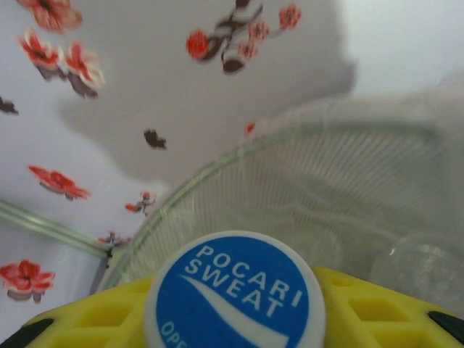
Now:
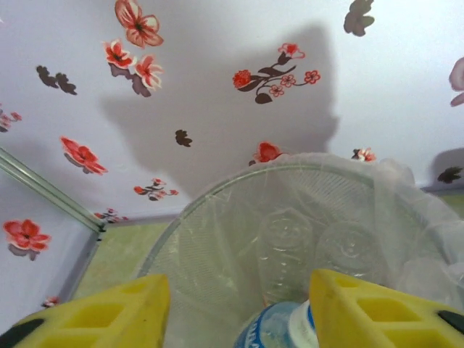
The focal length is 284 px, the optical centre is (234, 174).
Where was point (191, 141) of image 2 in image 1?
[164, 141]
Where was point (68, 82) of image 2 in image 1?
[3, 100]
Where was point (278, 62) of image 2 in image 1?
[237, 6]
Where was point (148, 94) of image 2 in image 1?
[95, 94]
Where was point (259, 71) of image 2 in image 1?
[217, 26]
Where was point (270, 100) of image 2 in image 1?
[242, 65]
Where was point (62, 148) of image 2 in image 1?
[35, 177]
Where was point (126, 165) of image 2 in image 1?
[107, 183]
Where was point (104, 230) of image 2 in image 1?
[112, 254]
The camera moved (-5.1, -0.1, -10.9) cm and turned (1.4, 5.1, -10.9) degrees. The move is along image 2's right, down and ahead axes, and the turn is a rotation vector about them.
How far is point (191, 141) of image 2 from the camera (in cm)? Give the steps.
Match in image 1: (164, 141)
Lens distortion: small
Corrected for the turn = (164, 141) rotated by (-1.4, -5.1, 10.9) degrees = (144, 132)
Disparity in x = 144 - 191 = -47 px
Pixels from centre = 144 - 234 = -90 px
Depth = (focal length × move right - pixels from centre × move ahead) / disparity = (284 × (-5.1) - (-90) × (-10.9)) / (-47) = (-1448.4 - 981) / (-47) = -2429.4 / (-47) = 51.7 cm
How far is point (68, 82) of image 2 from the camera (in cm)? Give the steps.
Match in image 1: (3, 100)
Lens distortion: small
Corrected for the turn = (3, 100) rotated by (-1.4, -5.1, 10.9) degrees = (-21, 54)
Disparity in x = -21 - 68 = -89 px
Pixels from centre = -21 - 234 = -255 px
Depth = (focal length × move right - pixels from centre × move ahead) / disparity = (284 × (-5.1) - (-255) × (-10.9)) / (-89) = (-1448.4 - 2779.5) / (-89) = -4227.9 / (-89) = 47.5 cm
